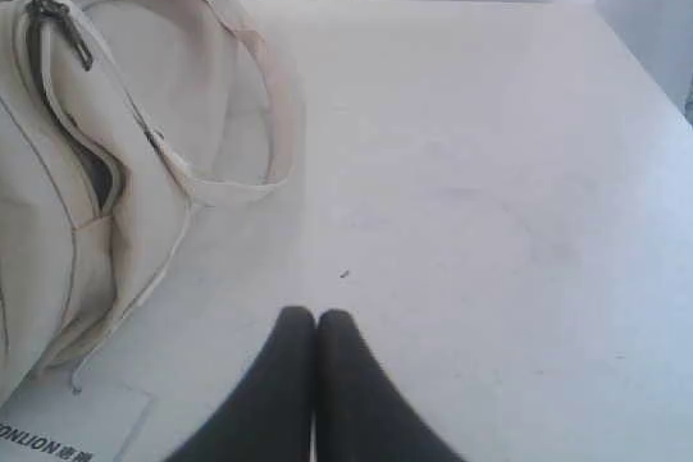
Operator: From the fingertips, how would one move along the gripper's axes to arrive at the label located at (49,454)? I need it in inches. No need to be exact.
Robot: Left by 4 inches; down by 5 inches; forward by 4 inches.
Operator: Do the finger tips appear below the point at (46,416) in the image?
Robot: No.
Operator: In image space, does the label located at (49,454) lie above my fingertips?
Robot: No.
